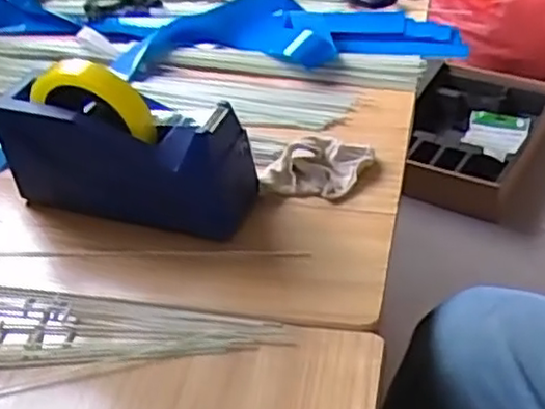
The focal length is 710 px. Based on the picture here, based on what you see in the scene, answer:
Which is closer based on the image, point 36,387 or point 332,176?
point 36,387

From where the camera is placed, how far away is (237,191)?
1.862ft

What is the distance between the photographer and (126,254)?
570 mm

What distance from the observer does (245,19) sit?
82.0 cm

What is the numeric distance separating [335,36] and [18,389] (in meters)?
0.477

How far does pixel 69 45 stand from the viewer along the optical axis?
2.615 ft

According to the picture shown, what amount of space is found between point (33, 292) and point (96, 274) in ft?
0.156

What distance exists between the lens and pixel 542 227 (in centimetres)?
123.5

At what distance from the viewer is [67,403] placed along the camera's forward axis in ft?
1.547

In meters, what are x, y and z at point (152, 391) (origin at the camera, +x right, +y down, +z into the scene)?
(-0.079, 0.124, 0.475)

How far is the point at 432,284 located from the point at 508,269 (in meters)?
0.155

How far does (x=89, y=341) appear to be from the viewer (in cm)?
50.9

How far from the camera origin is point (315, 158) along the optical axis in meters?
0.607

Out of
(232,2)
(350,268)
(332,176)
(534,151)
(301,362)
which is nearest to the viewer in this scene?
(301,362)

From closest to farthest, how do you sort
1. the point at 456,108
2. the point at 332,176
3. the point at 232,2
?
1. the point at 332,176
2. the point at 232,2
3. the point at 456,108

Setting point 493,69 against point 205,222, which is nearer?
point 205,222

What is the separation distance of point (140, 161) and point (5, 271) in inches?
5.41

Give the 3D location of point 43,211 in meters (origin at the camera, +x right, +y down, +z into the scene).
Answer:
(-0.193, 0.006, 0.608)

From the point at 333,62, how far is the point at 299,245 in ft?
0.807

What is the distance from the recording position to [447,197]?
1.271m

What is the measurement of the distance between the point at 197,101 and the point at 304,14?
0.545ft

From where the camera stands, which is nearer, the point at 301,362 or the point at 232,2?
the point at 301,362

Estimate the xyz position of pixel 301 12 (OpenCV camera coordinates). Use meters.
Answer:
(0.032, -0.213, 0.790)
